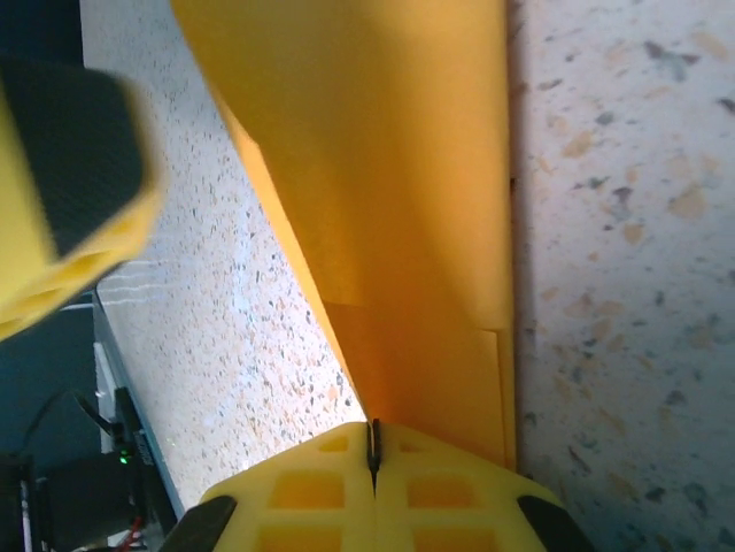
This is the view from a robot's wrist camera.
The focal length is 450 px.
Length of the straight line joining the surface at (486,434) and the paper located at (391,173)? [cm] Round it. About 5 cm
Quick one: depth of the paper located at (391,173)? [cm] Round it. About 8 cm
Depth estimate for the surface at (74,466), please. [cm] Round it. About 34 cm
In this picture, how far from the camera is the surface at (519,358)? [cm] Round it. About 7 cm
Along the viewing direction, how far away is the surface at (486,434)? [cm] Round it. About 8 cm
